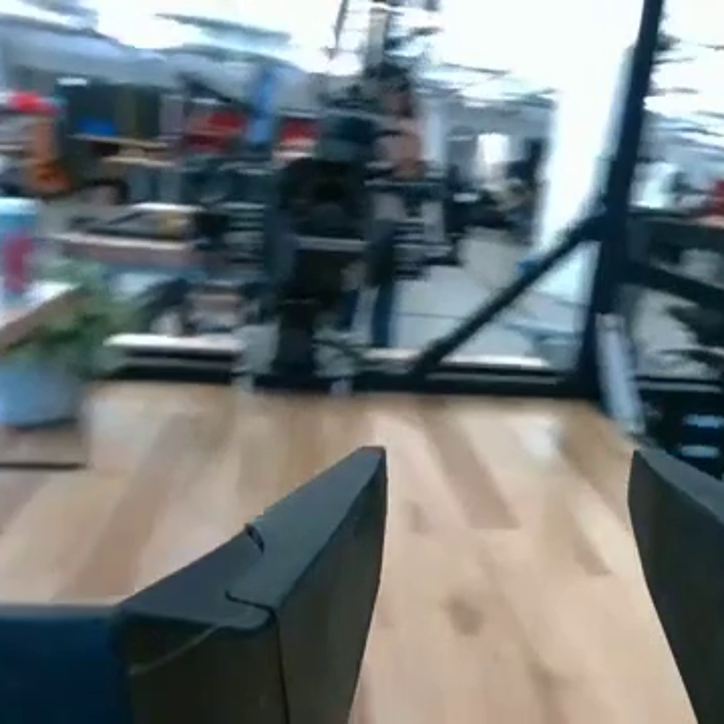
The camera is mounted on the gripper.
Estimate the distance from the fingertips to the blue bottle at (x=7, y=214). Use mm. 424
